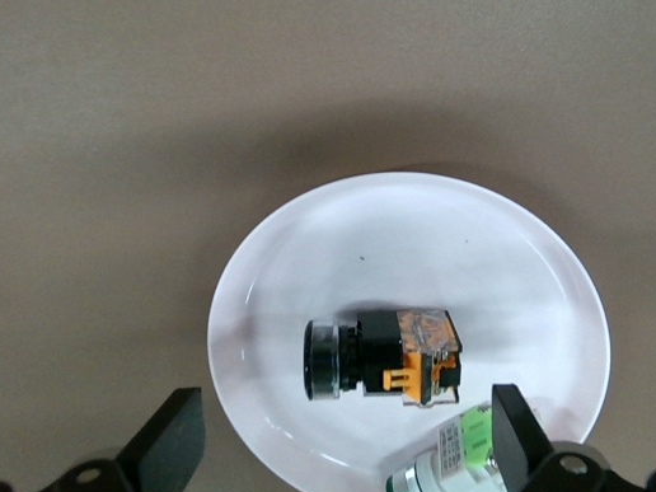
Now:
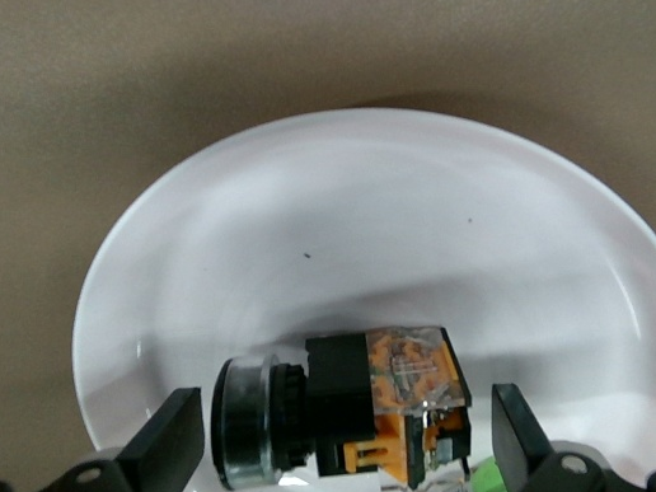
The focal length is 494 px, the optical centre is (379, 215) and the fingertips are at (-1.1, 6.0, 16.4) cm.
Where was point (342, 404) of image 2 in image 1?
[383, 347]
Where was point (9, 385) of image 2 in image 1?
[146, 338]
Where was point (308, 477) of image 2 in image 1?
[356, 398]
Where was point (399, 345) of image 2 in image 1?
[418, 318]
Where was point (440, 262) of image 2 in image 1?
[445, 266]
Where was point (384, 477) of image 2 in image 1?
[406, 397]
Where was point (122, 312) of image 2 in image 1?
[240, 288]
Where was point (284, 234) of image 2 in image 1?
[347, 244]
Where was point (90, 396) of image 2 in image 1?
[213, 344]
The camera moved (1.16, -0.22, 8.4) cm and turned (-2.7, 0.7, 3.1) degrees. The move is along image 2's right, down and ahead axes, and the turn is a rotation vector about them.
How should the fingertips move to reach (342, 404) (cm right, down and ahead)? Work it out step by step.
In image 1: (383, 347)
Lens distortion: small
Without the rotation = (383, 347) rotated by (2.7, -0.7, -3.1) degrees = (383, 322)
Shift in y = 322 - 404 = -82 px
Pixels from centre = 322 - 215 = 107 px
Depth = (focal length * move down - pixels from centre * move ahead) / shift = (494 * (-0.22) - 107 * 8.4) / (-82) = (-108.68 - 898.8) / (-82) = -1007.48 / (-82) = 12.3 cm
Right of the camera = (x - centre x) * depth / focal length = (342 - 379) * 12.3 / 494 = -0.9 cm
Down from the camera = (y - centre y) * depth / focal length = (404 - 215) * 12.3 / 494 = 4.7 cm
Offset = (right, down, depth) - fingertips = (-0.9, 4.7, 12.3) - (-1.1, 6.0, 16.4) = (0.2, -1.3, -4.1) cm
Between the fingers? maybe
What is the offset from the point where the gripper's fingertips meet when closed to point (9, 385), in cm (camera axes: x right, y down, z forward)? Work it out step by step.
In image 1: (146, 338)
Lens distortion: small
Without the rotation = (146, 338) rotated by (2.7, -0.7, -3.1) degrees = (148, 327)
Shift in x = 148 - 9 = 139 px
Pixels from centre = 148 - 379 = -231 px
Depth = (focal length * move right - pixels from centre * move ahead) / shift = (494 * 1.16 - (-231) * 8.4) / 139 = (573.04 - (-1940.4)) / 139 = 2513.44 / 139 = 18.1 cm
Right of the camera ~ -13.7 cm
Down from the camera ~ 6.3 cm
Offset = (right, down, depth) - fingertips = (-13.7, 6.3, 18.1) - (-1.1, 6.0, 16.4) = (-12.6, 0.3, 1.7) cm
Between the fingers? no
